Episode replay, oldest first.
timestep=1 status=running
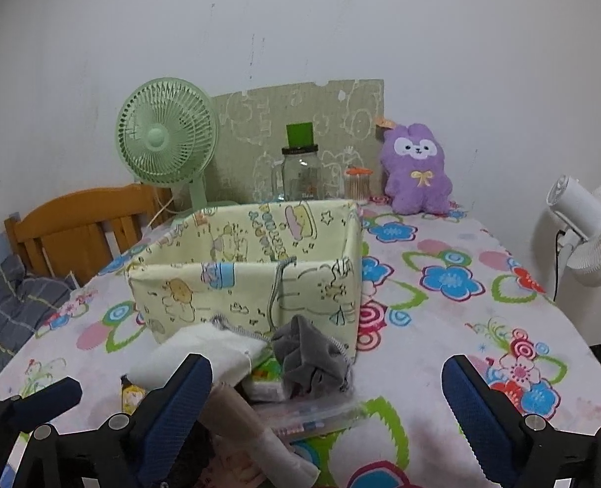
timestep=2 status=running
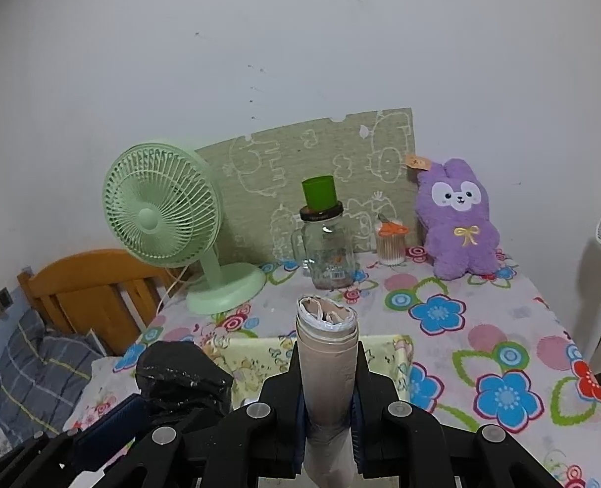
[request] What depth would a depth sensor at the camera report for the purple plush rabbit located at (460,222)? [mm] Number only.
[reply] 450
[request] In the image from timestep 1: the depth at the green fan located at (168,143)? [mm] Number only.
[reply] 496
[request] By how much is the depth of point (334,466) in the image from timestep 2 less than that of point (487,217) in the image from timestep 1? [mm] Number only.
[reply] 593
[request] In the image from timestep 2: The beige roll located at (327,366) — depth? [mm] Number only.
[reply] 73
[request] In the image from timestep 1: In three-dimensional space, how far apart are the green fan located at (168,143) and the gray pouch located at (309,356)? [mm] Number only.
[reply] 475
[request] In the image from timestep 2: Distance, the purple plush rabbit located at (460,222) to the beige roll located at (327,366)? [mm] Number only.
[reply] 460
